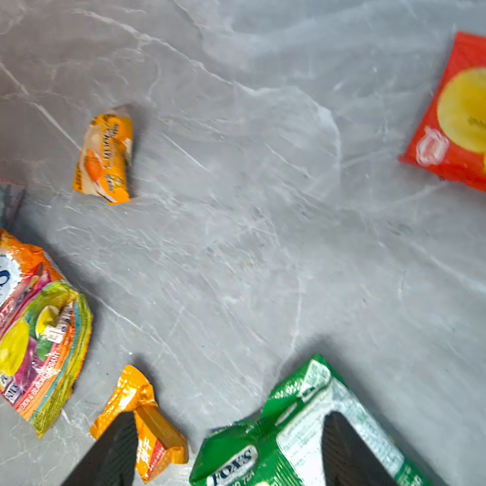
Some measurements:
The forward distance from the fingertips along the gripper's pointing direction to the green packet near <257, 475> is 7 centimeters.
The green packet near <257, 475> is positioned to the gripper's right.
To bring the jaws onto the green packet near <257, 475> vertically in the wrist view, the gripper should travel 14 centimeters down.
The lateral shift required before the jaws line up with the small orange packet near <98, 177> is 12 centimeters left.
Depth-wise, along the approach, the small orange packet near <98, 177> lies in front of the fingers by 24 centimeters.
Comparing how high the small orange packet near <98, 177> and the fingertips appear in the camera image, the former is higher.
